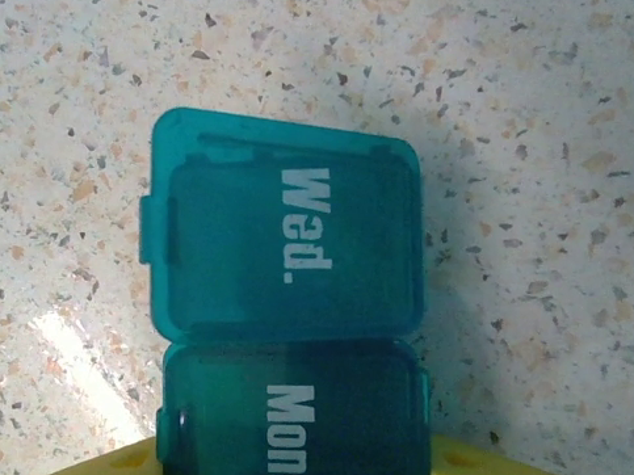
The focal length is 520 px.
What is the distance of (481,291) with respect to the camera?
9.6 cm

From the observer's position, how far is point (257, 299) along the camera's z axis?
7.5 cm

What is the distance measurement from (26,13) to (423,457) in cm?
12.2

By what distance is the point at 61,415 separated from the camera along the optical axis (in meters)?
0.102

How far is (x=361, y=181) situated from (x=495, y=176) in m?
0.034

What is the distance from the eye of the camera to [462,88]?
0.102 m

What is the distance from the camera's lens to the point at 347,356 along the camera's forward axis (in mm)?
74

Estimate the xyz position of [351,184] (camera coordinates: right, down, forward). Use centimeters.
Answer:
(0.5, -0.8, 7.7)

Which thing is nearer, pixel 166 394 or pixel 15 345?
pixel 166 394

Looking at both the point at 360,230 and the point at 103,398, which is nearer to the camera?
the point at 360,230

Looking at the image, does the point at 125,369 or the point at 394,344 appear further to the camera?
the point at 125,369

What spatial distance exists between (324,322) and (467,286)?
3.5cm

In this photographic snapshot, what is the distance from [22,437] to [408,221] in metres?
0.091

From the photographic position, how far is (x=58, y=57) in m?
0.112

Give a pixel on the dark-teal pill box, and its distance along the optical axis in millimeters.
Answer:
(289, 347), 74 millimeters

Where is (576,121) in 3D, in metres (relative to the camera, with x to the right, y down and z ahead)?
(0.048, -0.021, 0.099)

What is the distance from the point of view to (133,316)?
103 mm

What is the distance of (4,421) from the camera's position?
10.3cm
